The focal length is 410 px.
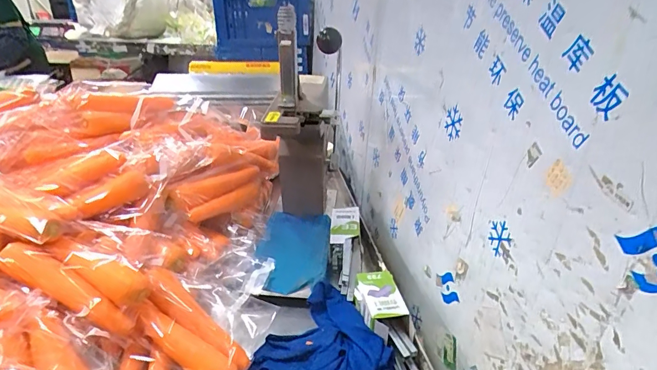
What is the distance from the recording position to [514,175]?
1.559ft

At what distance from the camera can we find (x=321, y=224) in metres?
0.863

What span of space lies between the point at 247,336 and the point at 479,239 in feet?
1.164

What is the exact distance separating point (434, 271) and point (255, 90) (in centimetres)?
90.4

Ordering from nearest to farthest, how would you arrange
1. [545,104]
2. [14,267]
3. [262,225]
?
[545,104] < [14,267] < [262,225]

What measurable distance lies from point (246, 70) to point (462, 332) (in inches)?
47.82

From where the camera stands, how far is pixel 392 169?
2.837 feet

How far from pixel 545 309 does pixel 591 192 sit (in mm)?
137

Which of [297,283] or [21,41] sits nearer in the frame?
[297,283]

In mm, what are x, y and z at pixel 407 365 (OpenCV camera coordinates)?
(111, 253, 574)

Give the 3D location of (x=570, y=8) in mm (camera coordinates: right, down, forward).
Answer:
(273, -199, 463)

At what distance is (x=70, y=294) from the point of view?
54.5 centimetres

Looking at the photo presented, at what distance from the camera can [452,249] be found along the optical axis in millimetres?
616

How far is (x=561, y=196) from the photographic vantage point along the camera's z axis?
39.1cm

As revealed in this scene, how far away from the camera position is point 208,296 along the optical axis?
0.651 metres

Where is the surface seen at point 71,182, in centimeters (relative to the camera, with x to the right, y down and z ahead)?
(-43.4, -0.4, 69.3)

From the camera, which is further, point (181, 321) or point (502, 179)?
point (181, 321)

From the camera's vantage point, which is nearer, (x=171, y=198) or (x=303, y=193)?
(x=171, y=198)

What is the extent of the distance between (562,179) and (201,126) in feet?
2.508

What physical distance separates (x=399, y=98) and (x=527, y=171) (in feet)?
1.256

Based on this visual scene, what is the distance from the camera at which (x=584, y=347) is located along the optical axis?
0.372 meters

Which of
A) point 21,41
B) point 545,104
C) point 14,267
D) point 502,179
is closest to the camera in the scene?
point 545,104

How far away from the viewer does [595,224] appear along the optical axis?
1.182 feet
